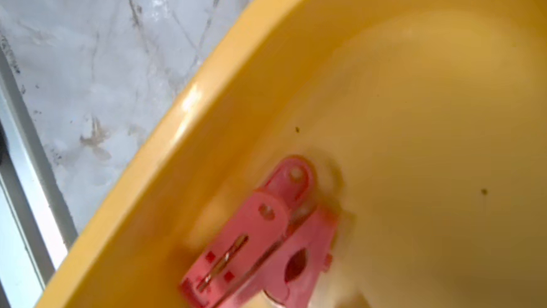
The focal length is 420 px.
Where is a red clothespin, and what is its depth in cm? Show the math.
Location: (255, 229)
Edge pixels: (189, 303), (311, 166)
Size in pixels = √((311 - 189)² + (303 - 166)²) = 183 px
Real size ≈ 5.7 cm
Depth = focal length × real size / size in pixels = 420 × 5.7 / 183 = 13.1 cm
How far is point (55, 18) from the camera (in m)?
0.16
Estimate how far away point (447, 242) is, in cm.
12.0
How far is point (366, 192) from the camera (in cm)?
12.5
